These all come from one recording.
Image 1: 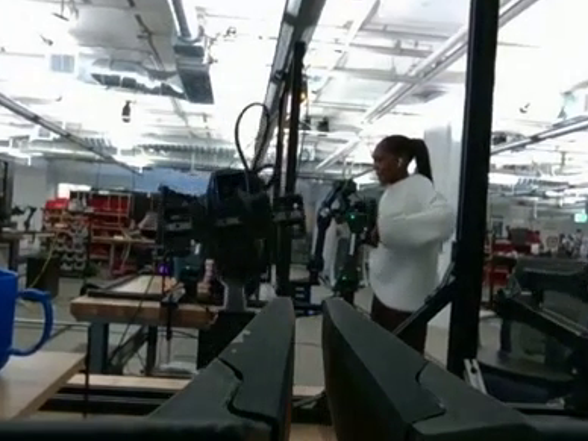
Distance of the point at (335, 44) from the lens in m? 4.41 m
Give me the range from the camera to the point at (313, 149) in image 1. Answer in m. 5.56 m
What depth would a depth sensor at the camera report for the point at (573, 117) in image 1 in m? 4.96 m
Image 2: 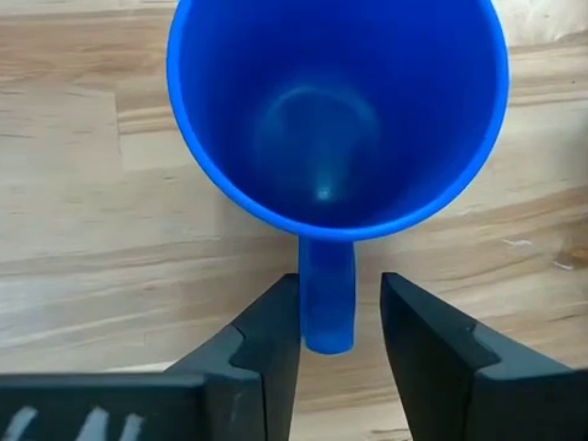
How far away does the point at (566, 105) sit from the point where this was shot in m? 0.20 m
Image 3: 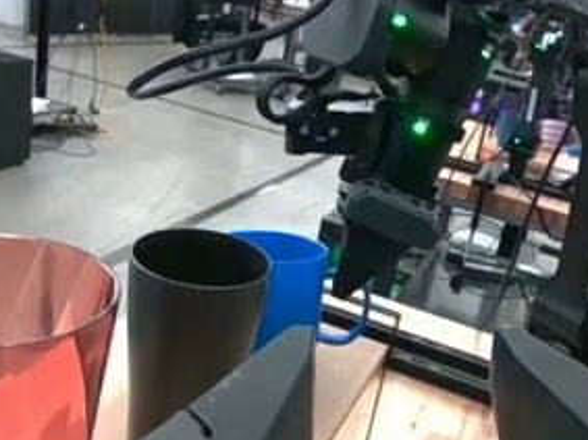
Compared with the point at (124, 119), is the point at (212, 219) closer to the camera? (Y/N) Y
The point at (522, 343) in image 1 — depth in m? 2.75 m
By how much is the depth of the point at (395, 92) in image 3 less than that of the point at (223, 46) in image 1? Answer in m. 4.04 m
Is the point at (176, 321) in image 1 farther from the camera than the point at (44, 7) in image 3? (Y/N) N
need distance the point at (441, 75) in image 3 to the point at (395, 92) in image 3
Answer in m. 0.03 m
